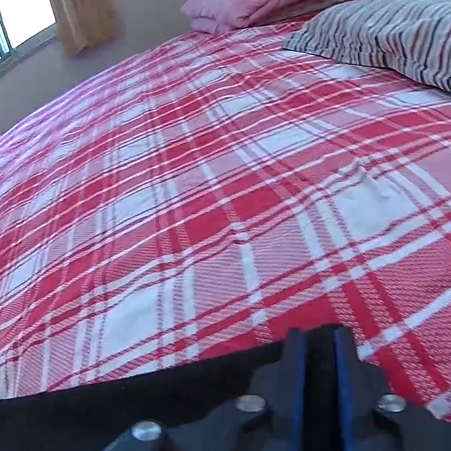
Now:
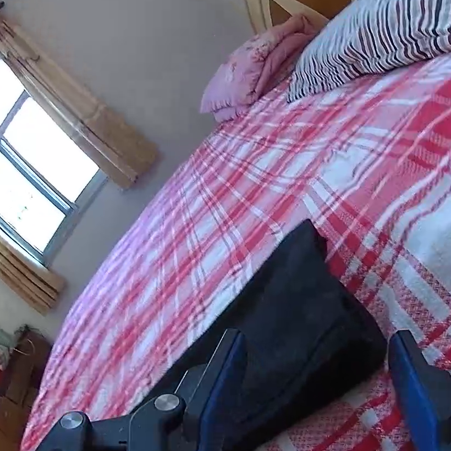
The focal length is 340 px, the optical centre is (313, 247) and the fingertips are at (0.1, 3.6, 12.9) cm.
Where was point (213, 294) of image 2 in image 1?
[125, 280]
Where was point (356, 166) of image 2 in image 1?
[395, 221]
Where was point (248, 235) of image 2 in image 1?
[190, 207]
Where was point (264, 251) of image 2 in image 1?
[219, 265]
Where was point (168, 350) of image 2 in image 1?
[48, 327]
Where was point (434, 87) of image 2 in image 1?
out of view
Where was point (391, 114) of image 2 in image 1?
out of view
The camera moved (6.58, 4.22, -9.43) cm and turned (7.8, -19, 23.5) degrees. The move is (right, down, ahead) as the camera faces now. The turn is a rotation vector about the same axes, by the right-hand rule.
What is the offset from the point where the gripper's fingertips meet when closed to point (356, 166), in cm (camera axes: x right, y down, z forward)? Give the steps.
Match in image 1: (395, 221)
Lens distortion: small
With the camera's turn undone = (395, 221) rotated by (-7.8, 19, -23.5) degrees = (514, 206)
Shift in x = 514 - 356 = 158 px
Pixels from centre = 514 - 313 = 201 px
Depth = (focal length * move right - pixels from centre * move ahead) / shift = (340 * 6.58 - 201 * (-9.43)) / 158 = (2237.2 - (-1895.43)) / 158 = 4132.63 / 158 = 26.2 cm
Right of the camera ~ 3.3 cm
Down from the camera ~ -6.4 cm
From the fingertips = (right, down, depth) - fingertips = (3.3, -6.4, 26.2) - (0.1, 3.6, 12.9) = (3.2, -10.0, 13.3) cm
Between the fingers? no
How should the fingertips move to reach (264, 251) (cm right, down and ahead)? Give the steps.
Match in image 1: (219, 265)
Lens distortion: small
With the camera's turn undone = (219, 265) rotated by (-7.8, 19, -23.5) degrees = (355, 323)
Shift in x = 355 - 264 = 91 px
Pixels from centre = 355 - 313 = 42 px
Depth = (focal length * move right - pixels from centre * move ahead) / shift = (340 * 6.58 - 42 * (-9.43)) / 91 = (2237.2 - (-396.06)) / 91 = 2633.26 / 91 = 28.9 cm
Right of the camera = (x - centre x) * depth / focal length = (264 - 313) * 28.9 / 340 = -4.2 cm
Down from the camera = (y - centre y) * depth / focal length = (251 - 247) * 28.9 / 340 = 0.3 cm
From the fingertips = (right, down, depth) - fingertips = (-4.2, 0.3, 28.9) - (0.1, 3.6, 12.9) = (-4.3, -3.3, 16.0) cm
Between the fingers? no
